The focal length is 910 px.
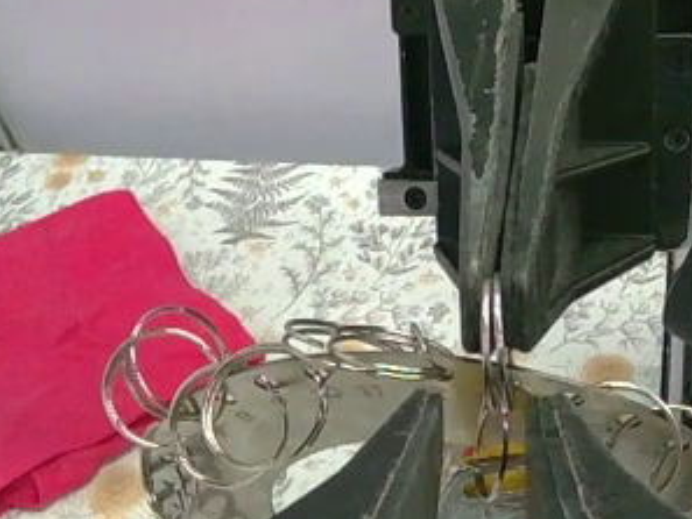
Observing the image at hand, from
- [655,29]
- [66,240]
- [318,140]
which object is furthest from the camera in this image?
[318,140]

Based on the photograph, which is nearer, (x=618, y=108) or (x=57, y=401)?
(x=618, y=108)

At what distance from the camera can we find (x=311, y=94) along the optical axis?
0.910 m

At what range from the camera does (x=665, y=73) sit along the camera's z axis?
0.197 metres

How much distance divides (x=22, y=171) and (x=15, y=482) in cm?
42.3

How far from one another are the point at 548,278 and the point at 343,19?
72.8 centimetres

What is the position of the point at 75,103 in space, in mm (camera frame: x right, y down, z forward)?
(-276, -161, 1009)

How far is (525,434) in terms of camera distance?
0.477ft

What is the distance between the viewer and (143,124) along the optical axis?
1000 mm

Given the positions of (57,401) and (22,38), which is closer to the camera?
(57,401)

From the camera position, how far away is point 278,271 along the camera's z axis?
797 millimetres

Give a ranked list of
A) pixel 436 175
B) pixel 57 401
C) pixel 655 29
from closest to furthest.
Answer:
pixel 655 29 < pixel 436 175 < pixel 57 401

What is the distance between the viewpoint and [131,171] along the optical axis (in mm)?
947

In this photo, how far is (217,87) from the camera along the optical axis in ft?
3.086

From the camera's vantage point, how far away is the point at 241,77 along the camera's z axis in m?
0.924

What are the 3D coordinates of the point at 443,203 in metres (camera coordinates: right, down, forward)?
(0.023, -0.013, 0.214)

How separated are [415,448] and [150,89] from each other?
0.896m

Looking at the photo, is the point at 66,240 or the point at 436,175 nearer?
the point at 436,175

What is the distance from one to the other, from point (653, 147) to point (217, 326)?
566 millimetres

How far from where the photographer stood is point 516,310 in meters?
0.143

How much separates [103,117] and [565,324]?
0.565m

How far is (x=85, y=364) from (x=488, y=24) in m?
0.605

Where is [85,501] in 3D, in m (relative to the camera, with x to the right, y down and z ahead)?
(-0.177, 0.167, 0.652)
